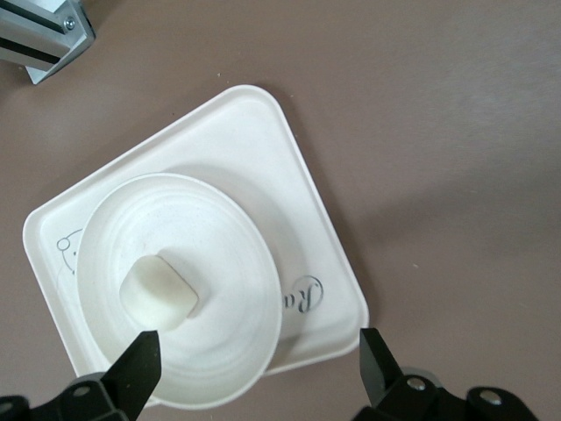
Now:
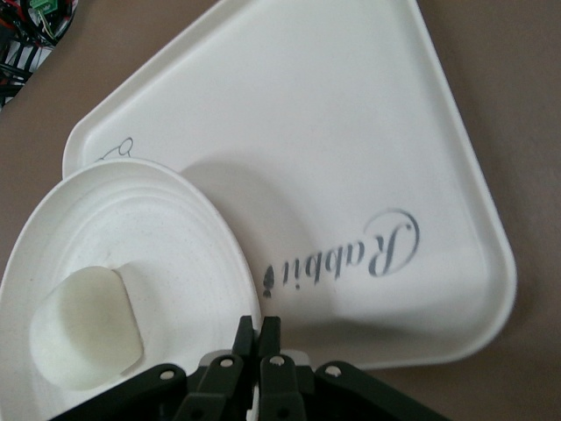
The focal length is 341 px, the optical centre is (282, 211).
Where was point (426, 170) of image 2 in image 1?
[322, 254]
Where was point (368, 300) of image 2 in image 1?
[300, 326]
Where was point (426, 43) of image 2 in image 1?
[314, 184]
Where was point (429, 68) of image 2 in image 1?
[317, 196]
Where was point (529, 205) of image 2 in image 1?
[373, 271]
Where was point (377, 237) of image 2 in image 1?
[300, 291]
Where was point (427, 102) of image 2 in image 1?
[318, 214]
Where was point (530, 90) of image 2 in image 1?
[369, 212]
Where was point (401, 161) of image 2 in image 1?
[308, 249]
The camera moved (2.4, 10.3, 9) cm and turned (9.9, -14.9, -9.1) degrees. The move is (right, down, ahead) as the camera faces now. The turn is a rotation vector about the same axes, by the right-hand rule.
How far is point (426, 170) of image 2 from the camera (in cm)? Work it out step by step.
Match in image 1: (322, 254)
Lens distortion: small
With the camera's turn undone = (322, 254) rotated by (-9.9, 14.9, 9.1) degrees = (407, 335)
Parallax in y = 335 - 170 = 165 px
Pixels from centre = 335 - 211 = 124 px
Depth = (focal length * move down - pixels from centre * move ahead) / parallax = (341 * 10.3 - 124 * 9) / 165 = (3512.3 - 1116) / 165 = 2396.3 / 165 = 14.5 cm
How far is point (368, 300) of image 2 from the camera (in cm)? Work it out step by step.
Match in image 1: (300, 326)
Lens distortion: small
With the camera's turn undone = (300, 326) rotated by (-9.9, 14.9, 9.1) degrees = (371, 413)
Parallax in y = 413 - 300 = 113 px
Pixels from centre = 413 - 211 = 202 px
Depth = (focal length * move down - pixels from centre * move ahead) / parallax = (341 * 10.3 - 202 * 9) / 113 = (3512.3 - 1818) / 113 = 1694.3 / 113 = 15.0 cm
